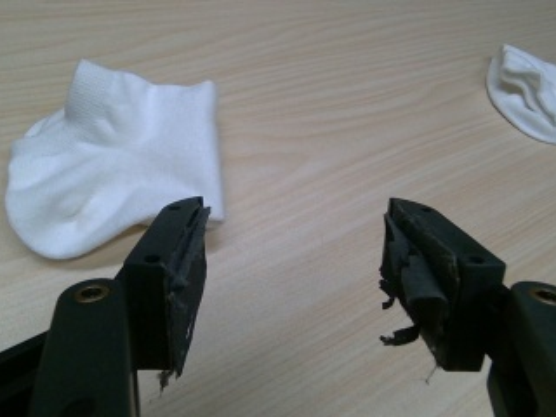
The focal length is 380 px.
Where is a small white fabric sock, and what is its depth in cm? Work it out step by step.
Position in the image: (117, 157)
Edges: (10, 164), (218, 150)
Apparent size = sqrt((218 - 10)**2 + (164 - 150)**2) = 208 px
Real size ~ 8.8 cm
Depth = focal length * real size / apparent size = 380 * 8.8 / 208 = 16.1 cm
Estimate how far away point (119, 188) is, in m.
0.157
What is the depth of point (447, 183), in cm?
22.3
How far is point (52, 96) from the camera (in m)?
0.201
